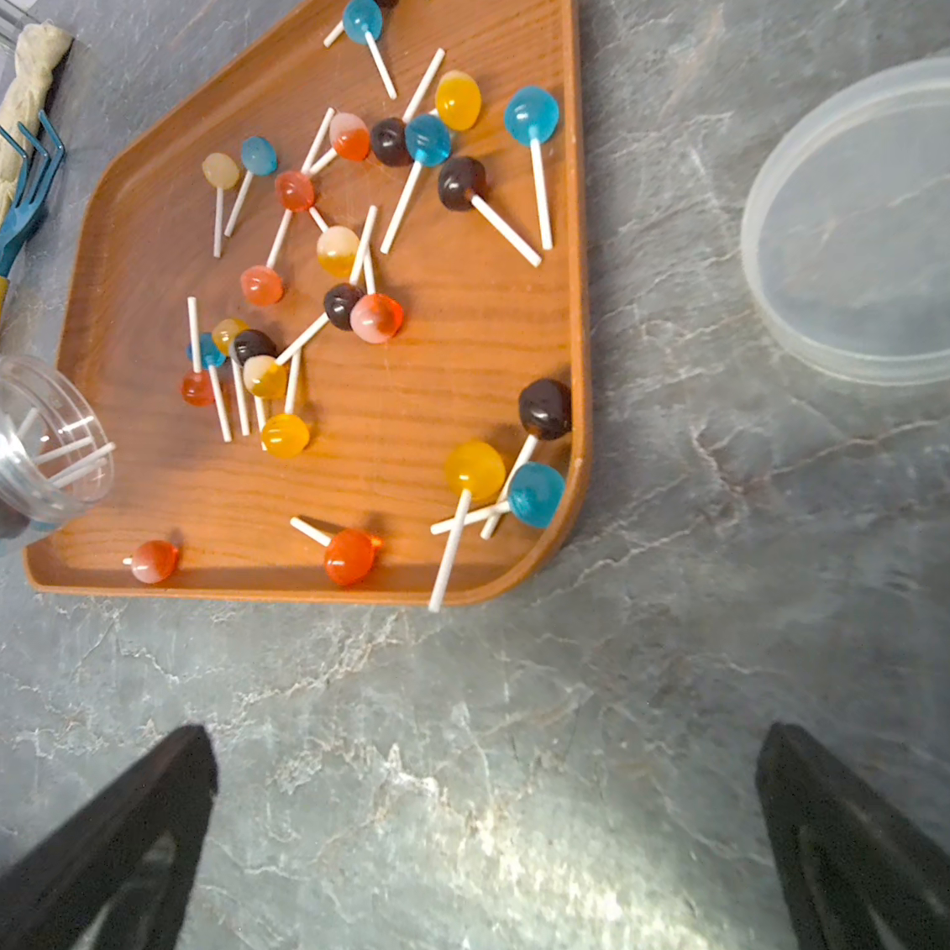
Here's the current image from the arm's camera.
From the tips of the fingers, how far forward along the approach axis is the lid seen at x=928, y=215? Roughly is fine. 5 cm.
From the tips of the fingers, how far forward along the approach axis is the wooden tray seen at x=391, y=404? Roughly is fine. 10 cm.
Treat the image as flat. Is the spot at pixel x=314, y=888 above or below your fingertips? Below.
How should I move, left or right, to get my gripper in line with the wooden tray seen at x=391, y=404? Left.
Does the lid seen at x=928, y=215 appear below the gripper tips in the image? No.
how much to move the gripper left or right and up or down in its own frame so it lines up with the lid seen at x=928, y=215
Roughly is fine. Right: 9 cm and up: 8 cm.
